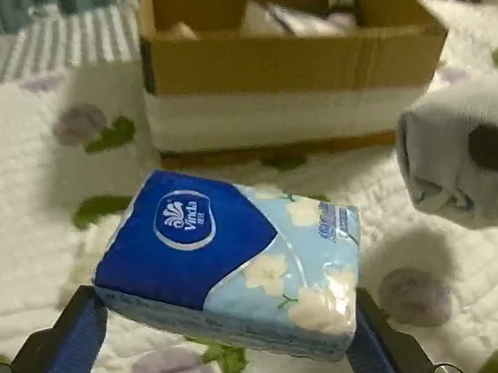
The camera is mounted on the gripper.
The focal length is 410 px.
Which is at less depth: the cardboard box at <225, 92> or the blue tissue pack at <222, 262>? The blue tissue pack.
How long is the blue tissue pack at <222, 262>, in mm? 70 mm.
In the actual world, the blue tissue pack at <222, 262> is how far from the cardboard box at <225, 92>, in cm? 16.1 cm.
